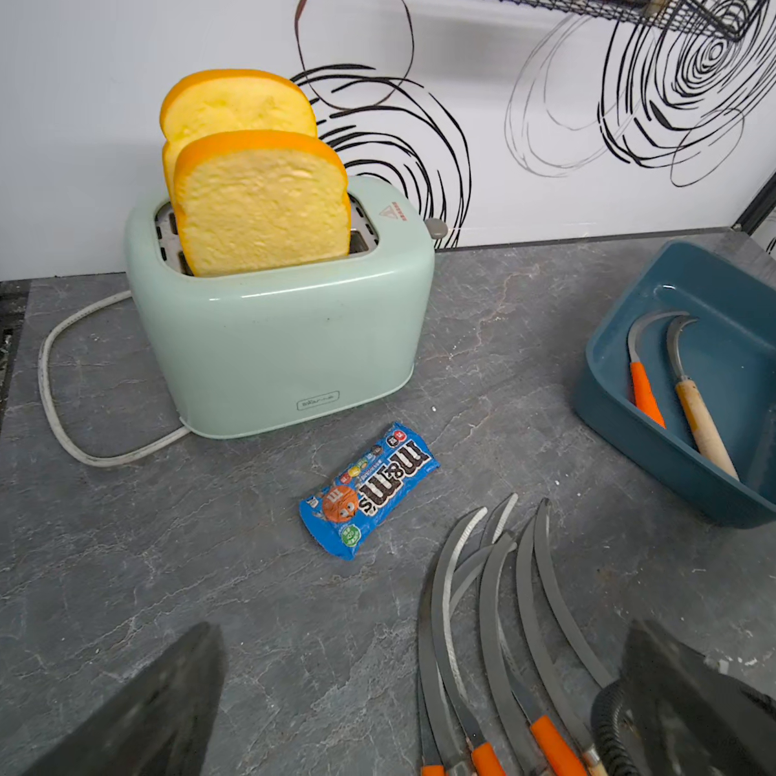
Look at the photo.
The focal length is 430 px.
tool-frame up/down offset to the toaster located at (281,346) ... down 2.9 centimetres
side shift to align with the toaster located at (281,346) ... left 10.3 centimetres
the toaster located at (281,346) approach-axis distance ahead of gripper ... 23.7 centimetres
